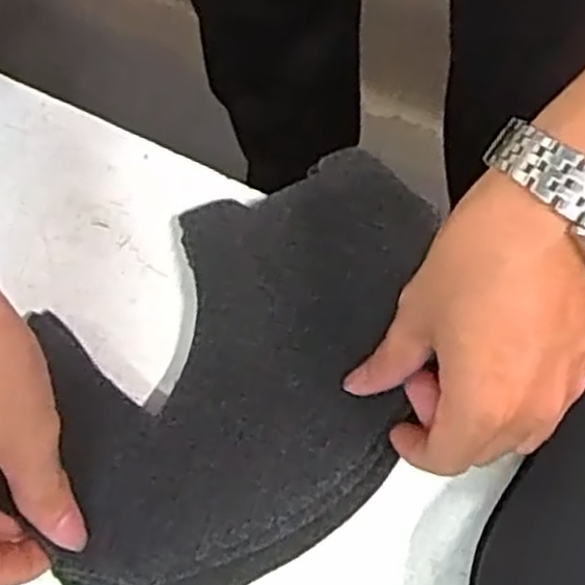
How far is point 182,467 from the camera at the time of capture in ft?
1.231

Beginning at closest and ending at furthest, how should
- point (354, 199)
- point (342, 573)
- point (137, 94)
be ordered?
point (342, 573), point (354, 199), point (137, 94)

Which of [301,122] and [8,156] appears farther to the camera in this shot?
[301,122]

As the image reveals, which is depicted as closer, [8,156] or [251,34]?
[8,156]

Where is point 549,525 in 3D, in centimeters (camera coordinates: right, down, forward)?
(11.2, 10.2, 35.3)

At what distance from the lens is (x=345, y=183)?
0.443 metres

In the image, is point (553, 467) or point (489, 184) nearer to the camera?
point (489, 184)

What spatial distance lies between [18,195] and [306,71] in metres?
0.374

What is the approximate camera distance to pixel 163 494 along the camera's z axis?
0.369 meters

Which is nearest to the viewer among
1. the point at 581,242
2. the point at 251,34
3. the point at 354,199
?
the point at 581,242

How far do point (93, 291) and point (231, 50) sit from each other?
0.355 m

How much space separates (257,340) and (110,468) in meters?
0.094

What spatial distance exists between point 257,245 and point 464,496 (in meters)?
0.162

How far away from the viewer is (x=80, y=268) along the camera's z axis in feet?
1.400

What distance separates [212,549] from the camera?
0.364 meters

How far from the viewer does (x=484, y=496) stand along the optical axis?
0.392 metres

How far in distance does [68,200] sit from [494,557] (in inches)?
11.10

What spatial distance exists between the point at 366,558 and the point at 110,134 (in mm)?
266

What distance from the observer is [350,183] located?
444 mm

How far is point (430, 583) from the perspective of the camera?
14.78 inches

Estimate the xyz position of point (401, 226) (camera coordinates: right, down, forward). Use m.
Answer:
(0.057, -0.034, 0.429)

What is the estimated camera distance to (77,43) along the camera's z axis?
46.92 inches

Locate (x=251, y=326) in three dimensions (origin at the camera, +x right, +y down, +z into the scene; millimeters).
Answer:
(-20, 17, 404)
